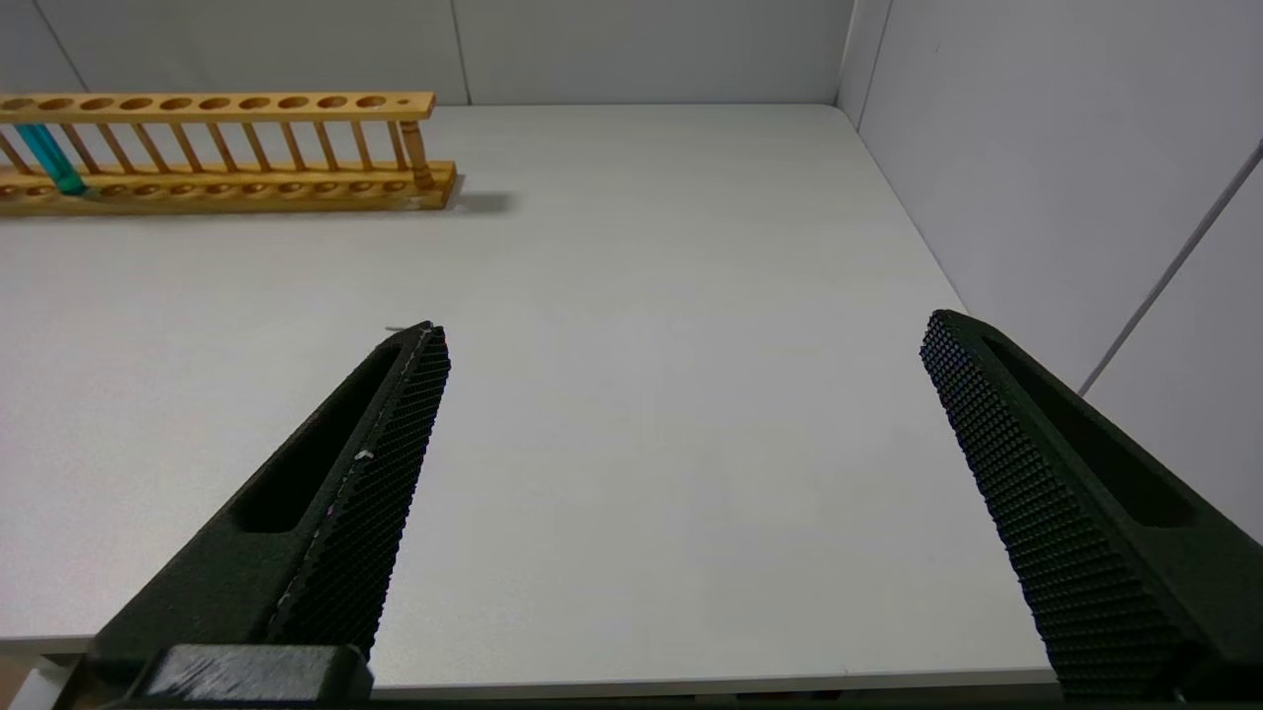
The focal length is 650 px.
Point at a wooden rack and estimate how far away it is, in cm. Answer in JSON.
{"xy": [248, 183], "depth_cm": 54.6}
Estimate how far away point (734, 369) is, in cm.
41.8
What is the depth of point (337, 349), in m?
0.401
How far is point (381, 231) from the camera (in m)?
0.532
